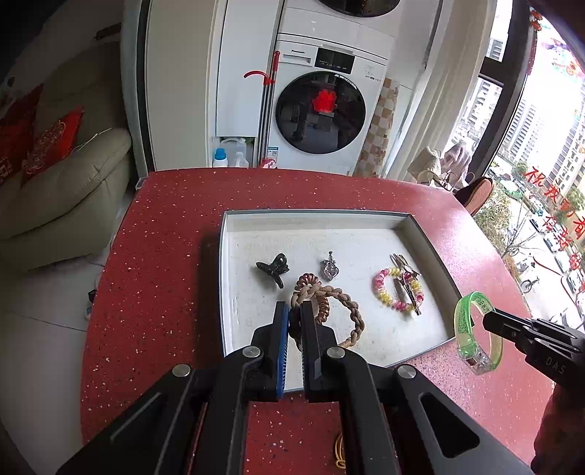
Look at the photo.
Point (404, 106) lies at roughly 1226 mm from the camera.
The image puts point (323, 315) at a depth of 160 mm.
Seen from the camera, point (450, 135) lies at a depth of 881 mm.
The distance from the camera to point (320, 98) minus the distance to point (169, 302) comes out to 805 mm.
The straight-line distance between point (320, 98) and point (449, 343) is 1188 mm.
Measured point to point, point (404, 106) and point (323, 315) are 1618 mm apart.
